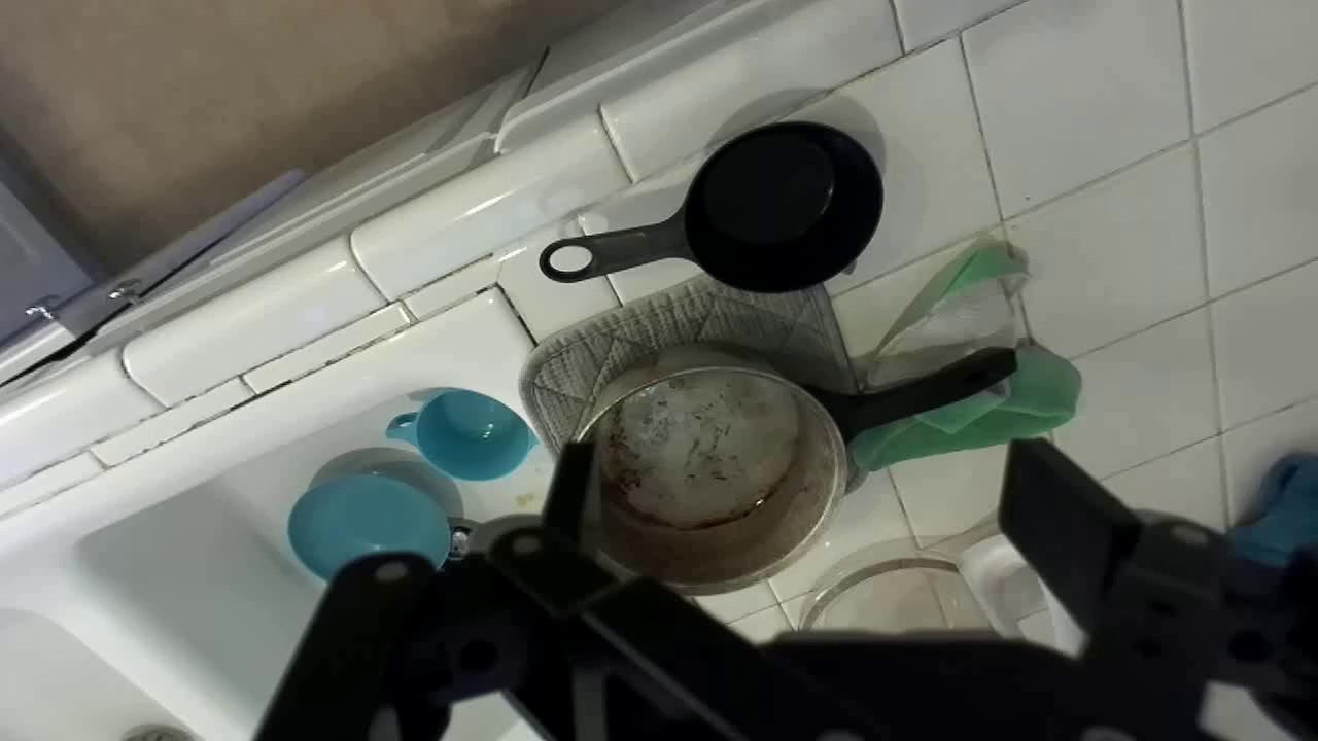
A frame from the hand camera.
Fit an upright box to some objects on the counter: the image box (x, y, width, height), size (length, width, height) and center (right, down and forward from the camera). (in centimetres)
1. small black frying pan: [540, 122, 343, 170], [17.4, 7.5, 4.5], [3.1, -7.2, 40.9] cm

